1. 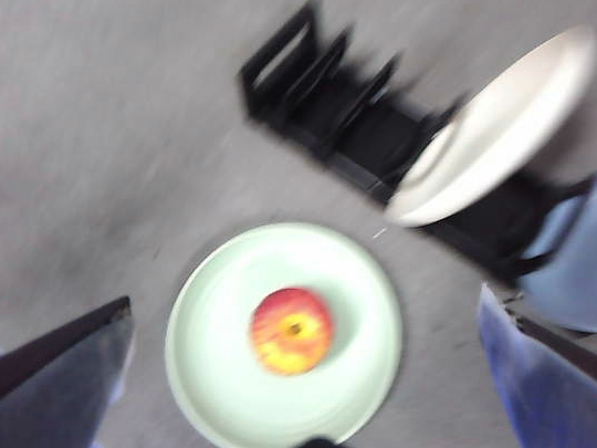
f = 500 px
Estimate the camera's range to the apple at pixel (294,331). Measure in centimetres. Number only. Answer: 39.8
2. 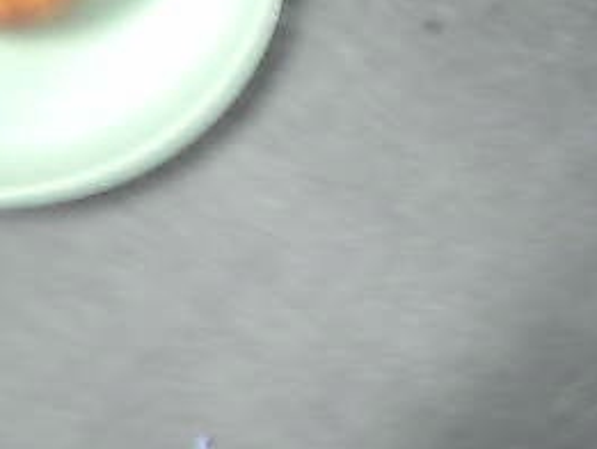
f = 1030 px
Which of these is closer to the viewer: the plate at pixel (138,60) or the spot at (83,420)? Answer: spot at (83,420)
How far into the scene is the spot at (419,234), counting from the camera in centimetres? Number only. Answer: 35.6
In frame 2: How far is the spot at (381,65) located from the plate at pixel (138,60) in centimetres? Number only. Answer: 8.7
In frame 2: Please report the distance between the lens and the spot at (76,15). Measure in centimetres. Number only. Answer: 35.7
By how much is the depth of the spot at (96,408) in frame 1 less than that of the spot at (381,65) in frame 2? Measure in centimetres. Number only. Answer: 26.6
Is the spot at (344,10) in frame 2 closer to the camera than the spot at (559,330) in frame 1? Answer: yes
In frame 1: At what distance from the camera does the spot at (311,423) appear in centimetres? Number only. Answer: 42.6
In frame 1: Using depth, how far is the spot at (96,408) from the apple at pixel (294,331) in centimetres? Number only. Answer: 29.2
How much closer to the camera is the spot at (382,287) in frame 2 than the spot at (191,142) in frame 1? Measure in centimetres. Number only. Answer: 19.4
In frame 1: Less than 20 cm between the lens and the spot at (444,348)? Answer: no
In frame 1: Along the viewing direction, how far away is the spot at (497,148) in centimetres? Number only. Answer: 32.7
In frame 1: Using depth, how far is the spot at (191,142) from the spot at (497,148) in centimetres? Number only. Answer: 32.9
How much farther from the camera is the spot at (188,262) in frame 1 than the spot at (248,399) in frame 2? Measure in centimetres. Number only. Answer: 16.7
